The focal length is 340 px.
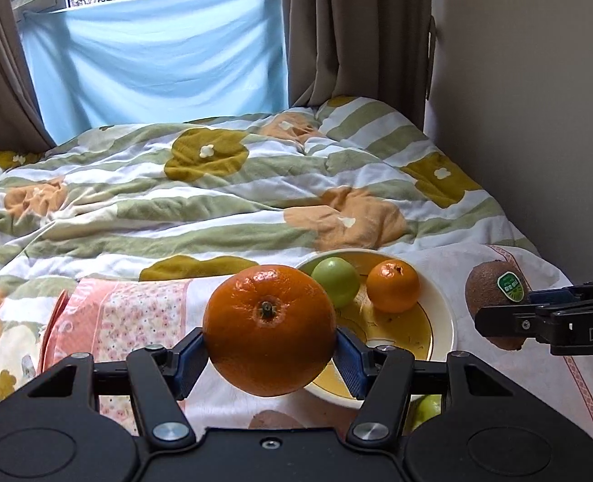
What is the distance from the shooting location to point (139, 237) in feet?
2.52

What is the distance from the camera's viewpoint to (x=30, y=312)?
1.893ft

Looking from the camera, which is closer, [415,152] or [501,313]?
[501,313]

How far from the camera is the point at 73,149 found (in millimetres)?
1112

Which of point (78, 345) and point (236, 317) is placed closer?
point (236, 317)

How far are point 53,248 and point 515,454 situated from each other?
967mm

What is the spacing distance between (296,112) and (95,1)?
1045mm

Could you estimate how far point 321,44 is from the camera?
1084 millimetres

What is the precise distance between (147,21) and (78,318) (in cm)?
134.1

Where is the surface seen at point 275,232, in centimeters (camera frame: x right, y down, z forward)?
(-4.6, -1.9, 74.1)

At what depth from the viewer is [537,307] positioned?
0.14 metres

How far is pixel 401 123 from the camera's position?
1.09 metres

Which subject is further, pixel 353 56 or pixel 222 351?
pixel 353 56

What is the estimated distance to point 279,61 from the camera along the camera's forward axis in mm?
1367

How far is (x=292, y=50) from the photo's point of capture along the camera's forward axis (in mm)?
1173

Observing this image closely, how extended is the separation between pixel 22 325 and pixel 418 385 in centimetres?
79.1

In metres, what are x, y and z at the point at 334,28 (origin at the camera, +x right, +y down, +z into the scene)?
(0.150, -0.770, 1.053)

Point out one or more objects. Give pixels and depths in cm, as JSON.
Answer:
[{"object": "patterned cloth", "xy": [131, 319], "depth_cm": 36.4}, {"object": "bowl", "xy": [442, 305], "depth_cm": 35.0}, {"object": "green apple", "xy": [338, 282], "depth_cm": 35.4}, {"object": "small orange", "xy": [393, 286], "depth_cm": 34.9}]
